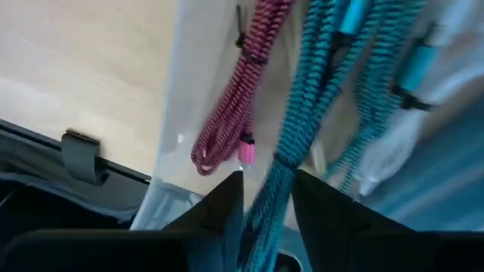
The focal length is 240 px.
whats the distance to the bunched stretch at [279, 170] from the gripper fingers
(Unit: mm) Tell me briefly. The gap between the jaw tips and the bunched stretch at [279, 170] is about 8 millimeters.
